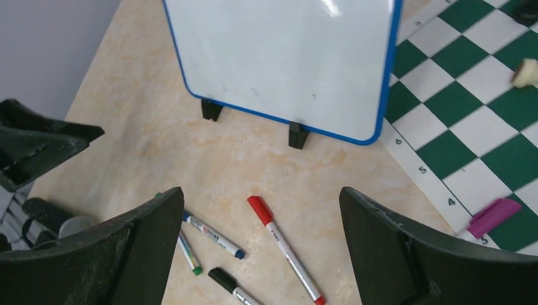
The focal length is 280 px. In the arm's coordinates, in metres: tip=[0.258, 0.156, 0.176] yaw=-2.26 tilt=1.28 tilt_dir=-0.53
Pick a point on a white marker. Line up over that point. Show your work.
White marker: pixel (204, 225)
Where the gripper would land: (339, 226)
Offset right in the image ≈ -0.175 m
Offset up in the image ≈ 0.009 m
Image right, in the arm's axes = (cos(yaw), sin(yaw)) = (cos(-2.26), sin(-2.26)) = (-0.636, -0.772)
Image up, in the arm's axes = (-sin(yaw), cos(yaw)) = (0.772, -0.636)
Move = offset right × image right + offset up × image up = -0.175 × (-0.636, -0.772) + 0.009 × (0.772, -0.636) = (0.118, 0.129) m
Target = tip + move = (0.258, 0.156) + (0.118, 0.129) = (0.376, 0.285) m
Distance to move = √(0.118² + 0.129²) = 0.175 m
Lined up already (within 0.02 m)? 0.175 ≥ 0.02, so no
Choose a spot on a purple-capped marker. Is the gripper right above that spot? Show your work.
Purple-capped marker: pixel (503, 208)
Where the gripper would land: (339, 226)
Offset right in the image ≈ 0.138 m
Offset up in the image ≈ 0.005 m
Image right, in the arm's axes = (cos(yaw), sin(yaw)) = (cos(-2.26), sin(-2.26)) = (-0.636, -0.772)
Image up, in the arm's axes = (-sin(yaw), cos(yaw)) = (0.772, -0.636)
Move = offset right × image right + offset up × image up = 0.138 × (-0.636, -0.772) + 0.005 × (0.772, -0.636) = (-0.084, -0.110) m
Target = tip + move = (0.258, 0.156) + (-0.084, -0.110) = (0.174, 0.046) m
Distance to move = √((-0.084)² + (-0.110)²) = 0.138 m
Lined up (within 0.02 m)? 0.138 ≥ 0.02, so no
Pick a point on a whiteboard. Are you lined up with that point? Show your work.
Whiteboard: pixel (286, 58)
Where the gripper would land: (339, 226)
Offset right in the image ≈ -0.019 m
Offset up in the image ≈ 0.161 m
Image right, in the arm's axes = (cos(yaw), sin(yaw)) = (cos(-2.26), sin(-2.26)) = (-0.636, -0.772)
Image up, in the arm's axes = (-sin(yaw), cos(yaw)) = (0.772, -0.636)
Move = offset right × image right + offset up × image up = -0.019 × (-0.636, -0.772) + 0.161 × (0.772, -0.636) = (0.136, -0.088) m
Target = tip + move = (0.258, 0.156) + (0.136, -0.088) = (0.394, 0.068) m
Distance to move = √(0.136² + (-0.088)²) = 0.162 m
Lined up (within 0.02 m)? 0.162 ≥ 0.02, so no
